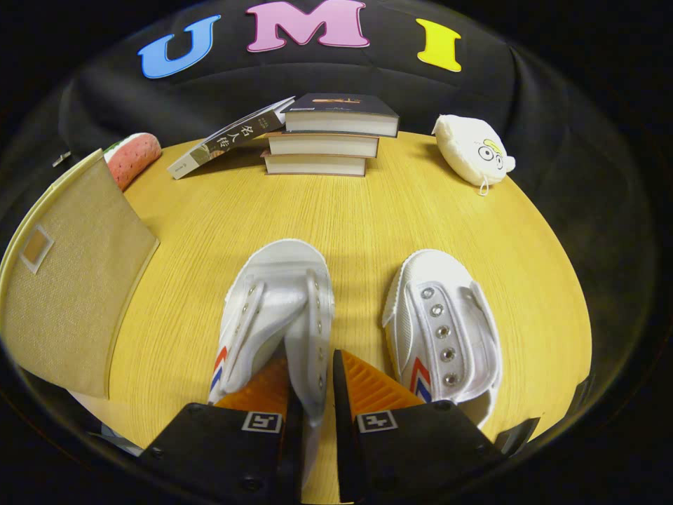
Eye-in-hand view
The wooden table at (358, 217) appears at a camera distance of 11.4in.
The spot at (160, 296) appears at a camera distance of 8.3in.
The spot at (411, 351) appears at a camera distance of 5.6in.
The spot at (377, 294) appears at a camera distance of 8.5in.
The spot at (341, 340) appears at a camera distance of 7.4in.
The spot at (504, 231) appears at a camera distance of 10.9in.
